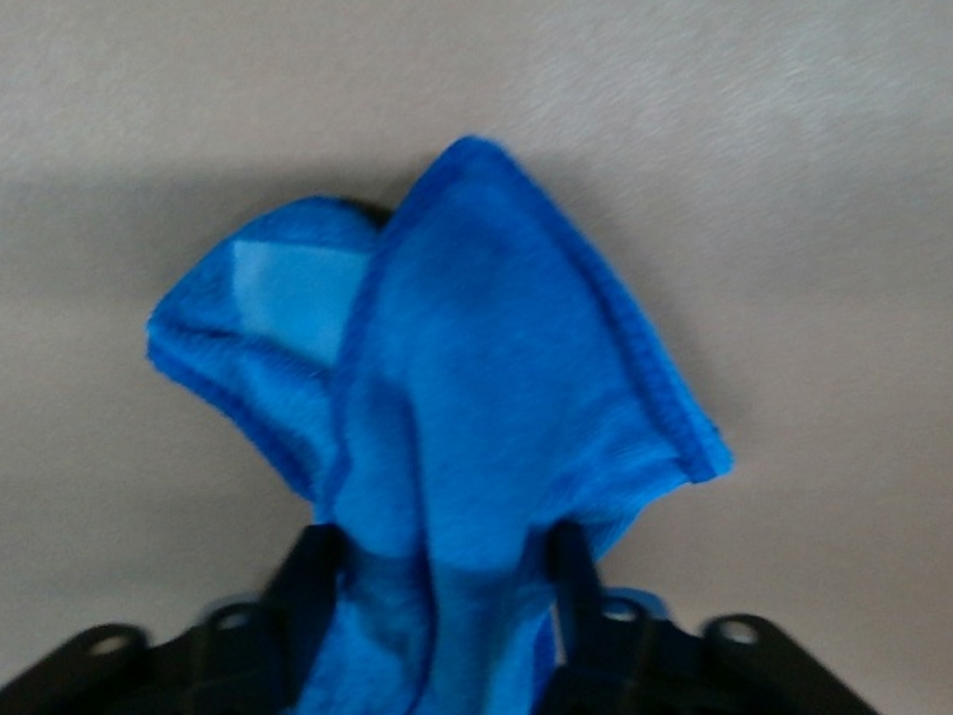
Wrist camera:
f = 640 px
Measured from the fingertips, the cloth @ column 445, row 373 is 6.1 centimetres away.
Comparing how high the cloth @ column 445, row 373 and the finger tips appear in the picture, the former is higher.
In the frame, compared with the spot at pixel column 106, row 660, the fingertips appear higher.
